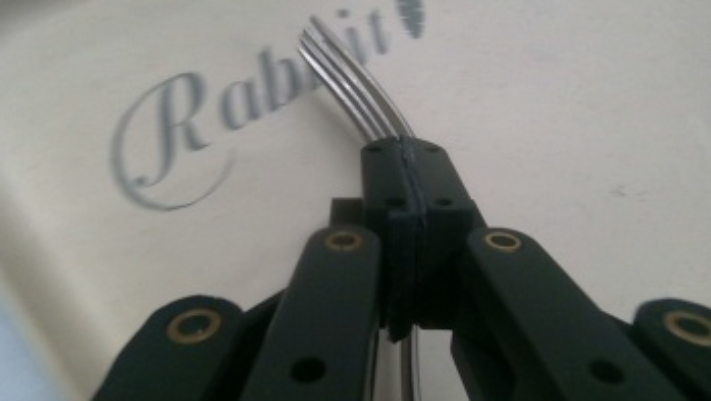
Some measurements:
(1) Any fork in view? Answer yes or no.
Solution: yes
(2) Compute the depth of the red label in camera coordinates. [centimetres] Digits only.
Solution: no red label in this image
